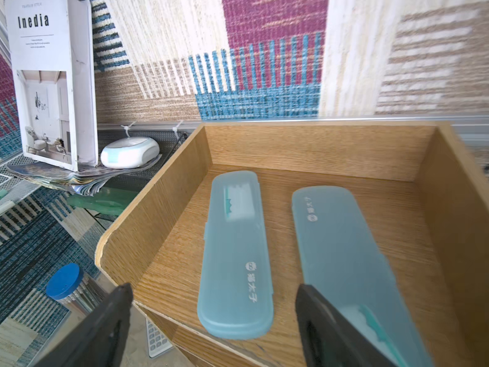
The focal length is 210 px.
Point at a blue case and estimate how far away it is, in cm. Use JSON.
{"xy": [234, 305], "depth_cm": 19.8}
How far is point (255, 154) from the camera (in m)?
0.356
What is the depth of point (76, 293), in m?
0.433
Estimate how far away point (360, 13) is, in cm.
25.2
